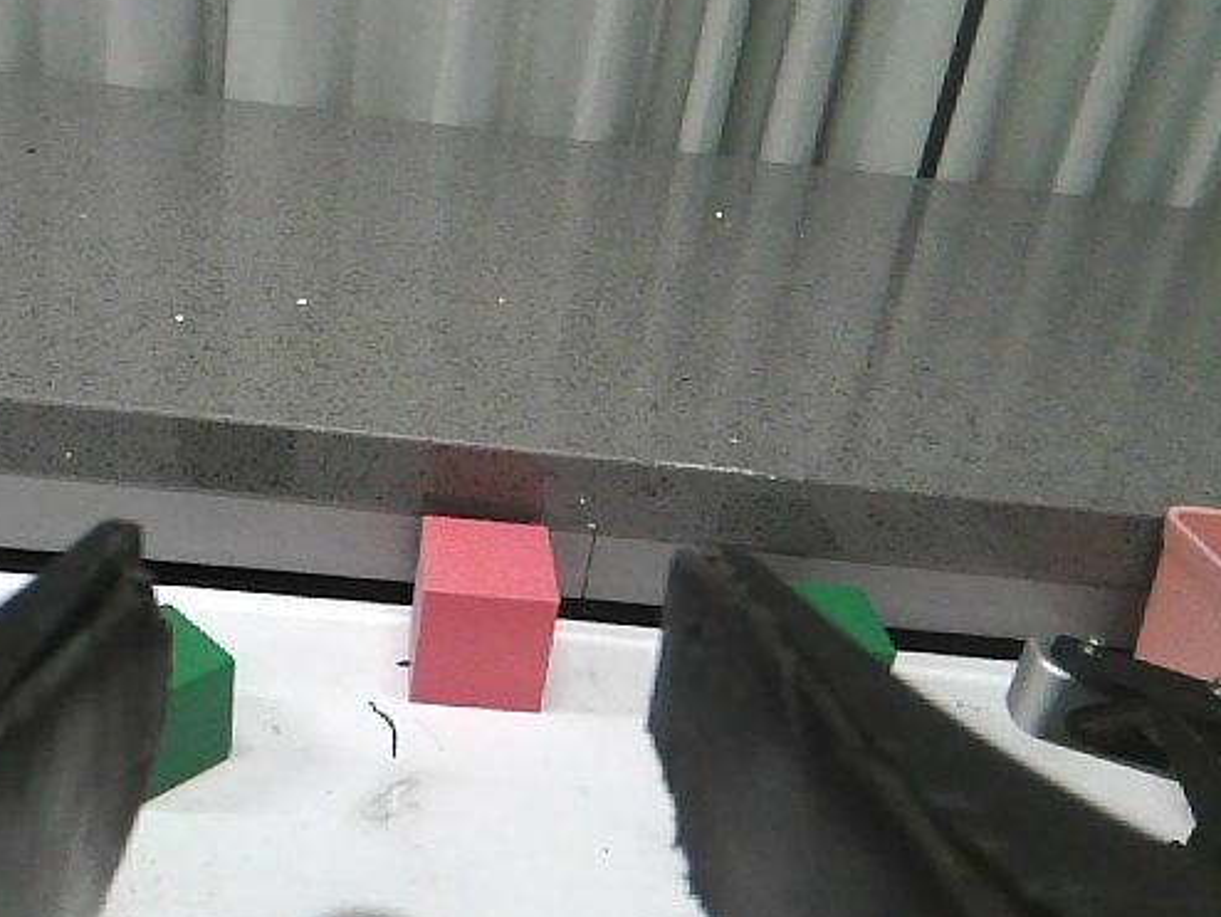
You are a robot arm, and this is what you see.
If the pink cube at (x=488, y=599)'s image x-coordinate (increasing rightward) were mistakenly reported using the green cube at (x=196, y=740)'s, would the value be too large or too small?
too small
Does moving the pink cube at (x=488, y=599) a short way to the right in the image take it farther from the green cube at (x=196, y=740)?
yes
